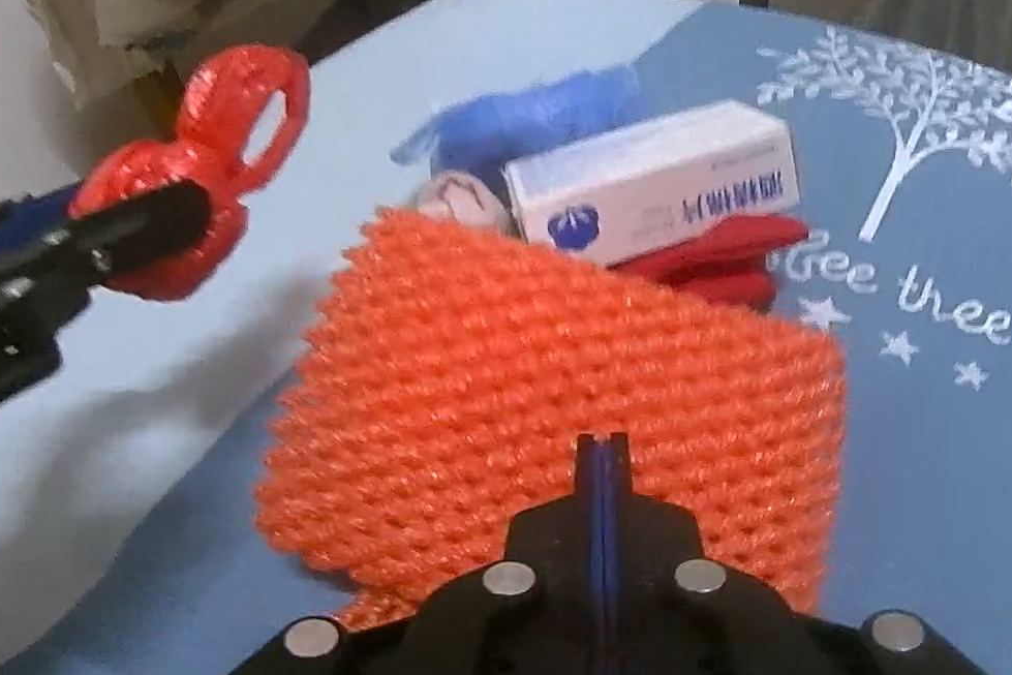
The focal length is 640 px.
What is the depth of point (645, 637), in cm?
7.6
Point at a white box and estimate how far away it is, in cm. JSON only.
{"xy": [611, 197], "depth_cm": 21.5}
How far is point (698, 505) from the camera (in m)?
0.137
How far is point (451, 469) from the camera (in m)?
0.147
